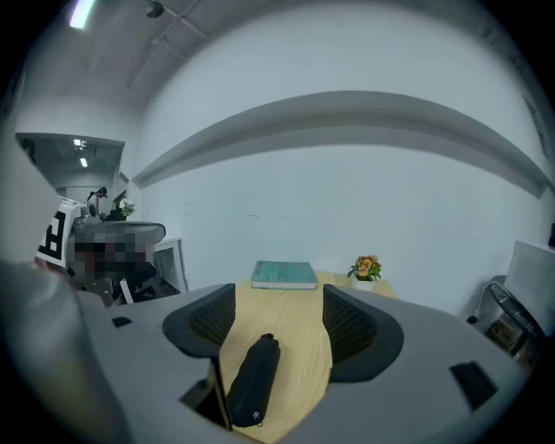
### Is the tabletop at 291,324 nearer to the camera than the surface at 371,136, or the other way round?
The tabletop at 291,324

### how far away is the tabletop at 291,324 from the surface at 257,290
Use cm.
About 18.4cm

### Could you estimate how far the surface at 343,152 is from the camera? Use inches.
About 20.7in

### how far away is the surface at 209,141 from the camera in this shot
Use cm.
About 76.5cm

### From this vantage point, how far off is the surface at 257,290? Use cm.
About 43.9cm

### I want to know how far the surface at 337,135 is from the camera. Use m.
About 0.527m

